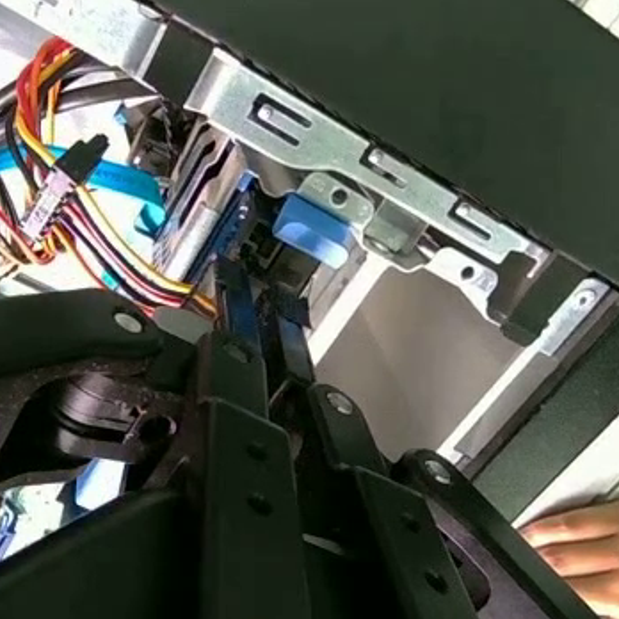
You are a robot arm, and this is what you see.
- depth of the blue carrier
Roughly is fine.
- 6 inches
